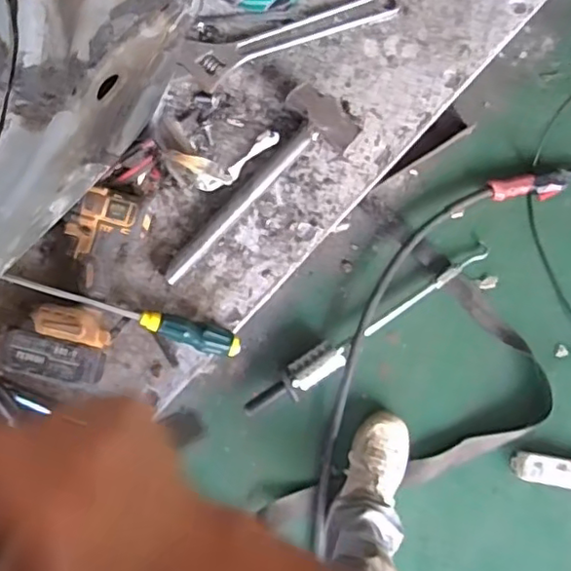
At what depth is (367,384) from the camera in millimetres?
1323

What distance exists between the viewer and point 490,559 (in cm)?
131.3

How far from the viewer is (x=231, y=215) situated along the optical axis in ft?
2.578

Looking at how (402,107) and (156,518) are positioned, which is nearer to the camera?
(156,518)

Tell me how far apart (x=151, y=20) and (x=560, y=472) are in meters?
1.253

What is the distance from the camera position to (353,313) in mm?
1359

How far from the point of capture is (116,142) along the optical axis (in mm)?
434

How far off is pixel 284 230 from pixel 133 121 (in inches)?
15.90

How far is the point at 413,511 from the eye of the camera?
4.341 ft

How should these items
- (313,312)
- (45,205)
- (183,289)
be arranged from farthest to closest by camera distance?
(313,312) → (183,289) → (45,205)

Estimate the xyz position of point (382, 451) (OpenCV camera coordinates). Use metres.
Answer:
(0.178, 0.316, 1.261)

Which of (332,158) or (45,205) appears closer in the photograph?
(45,205)

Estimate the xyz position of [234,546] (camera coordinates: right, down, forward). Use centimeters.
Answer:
(-2.4, 11.1, 27.3)

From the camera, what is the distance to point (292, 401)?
1.273 metres

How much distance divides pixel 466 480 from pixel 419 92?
82.2cm

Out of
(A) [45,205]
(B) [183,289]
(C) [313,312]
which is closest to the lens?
(A) [45,205]

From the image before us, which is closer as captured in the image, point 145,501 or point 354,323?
point 145,501

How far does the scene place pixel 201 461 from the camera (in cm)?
124.4

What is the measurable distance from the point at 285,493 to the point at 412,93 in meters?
0.813

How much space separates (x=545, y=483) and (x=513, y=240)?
0.488 meters

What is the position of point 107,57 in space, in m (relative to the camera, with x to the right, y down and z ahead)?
(-0.100, -0.128, 0.324)

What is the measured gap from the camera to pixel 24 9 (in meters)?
0.241

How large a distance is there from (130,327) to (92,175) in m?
0.366
